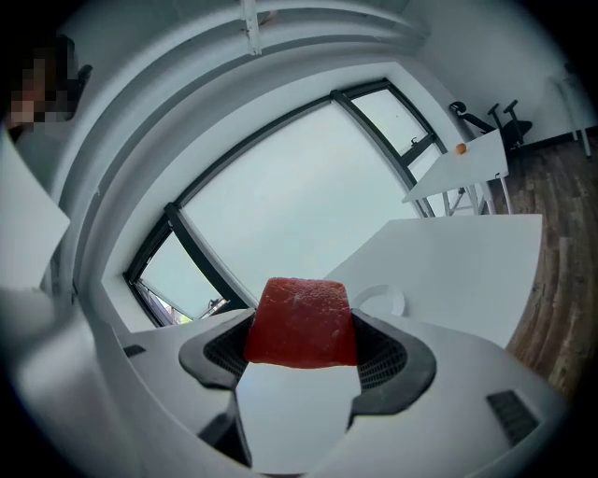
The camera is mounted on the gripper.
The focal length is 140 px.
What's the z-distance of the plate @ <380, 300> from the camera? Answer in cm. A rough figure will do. 30
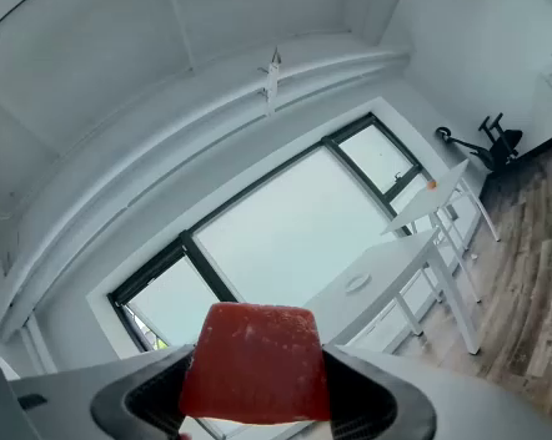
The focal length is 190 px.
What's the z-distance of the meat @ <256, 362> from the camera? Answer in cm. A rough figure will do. 7
